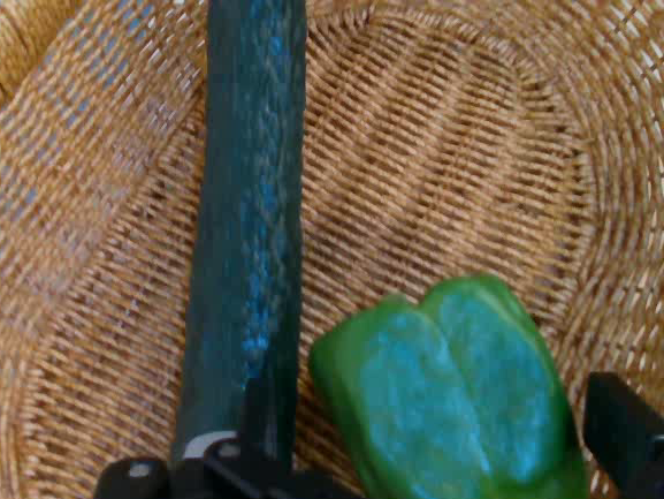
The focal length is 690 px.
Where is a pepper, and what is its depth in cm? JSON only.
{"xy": [442, 392], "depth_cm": 19.1}
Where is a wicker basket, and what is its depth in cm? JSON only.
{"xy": [483, 133], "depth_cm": 29.3}
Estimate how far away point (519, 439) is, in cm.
18.9
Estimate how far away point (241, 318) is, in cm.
22.3
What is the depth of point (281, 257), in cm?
23.1
